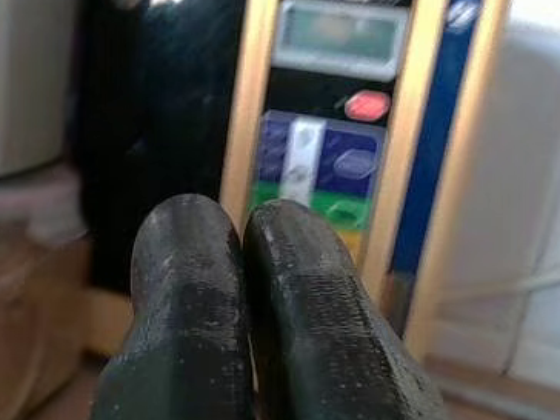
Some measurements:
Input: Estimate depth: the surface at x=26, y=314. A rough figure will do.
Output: 32 cm
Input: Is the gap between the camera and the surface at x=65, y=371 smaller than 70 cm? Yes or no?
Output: Yes
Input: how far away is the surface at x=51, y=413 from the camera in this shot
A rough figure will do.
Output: 37 cm
